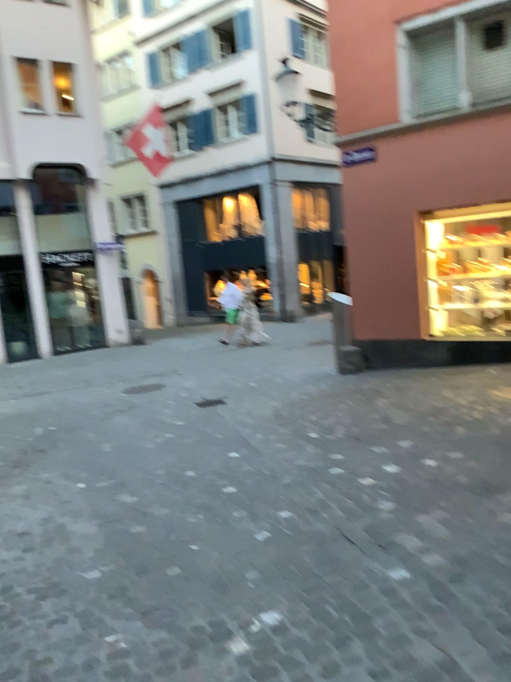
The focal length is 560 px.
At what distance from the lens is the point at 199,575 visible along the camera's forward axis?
2.94 m

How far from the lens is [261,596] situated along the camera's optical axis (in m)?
2.67

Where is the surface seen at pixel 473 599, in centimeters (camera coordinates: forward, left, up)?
(246, -96, -116)

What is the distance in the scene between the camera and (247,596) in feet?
8.81

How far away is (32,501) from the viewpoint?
4359mm

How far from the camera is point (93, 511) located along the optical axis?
4008 mm

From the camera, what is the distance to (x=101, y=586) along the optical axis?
2916mm

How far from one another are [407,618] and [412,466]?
2054 millimetres

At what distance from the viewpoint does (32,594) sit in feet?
9.51

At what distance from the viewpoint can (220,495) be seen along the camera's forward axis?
412 centimetres

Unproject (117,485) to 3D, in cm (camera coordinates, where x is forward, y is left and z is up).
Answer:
(455, 111, -122)

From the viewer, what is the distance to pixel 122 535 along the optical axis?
3.55m

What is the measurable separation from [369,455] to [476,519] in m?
1.47

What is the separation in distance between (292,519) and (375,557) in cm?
73

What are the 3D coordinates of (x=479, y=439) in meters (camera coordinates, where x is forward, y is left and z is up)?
(4.78, -1.90, -0.90)
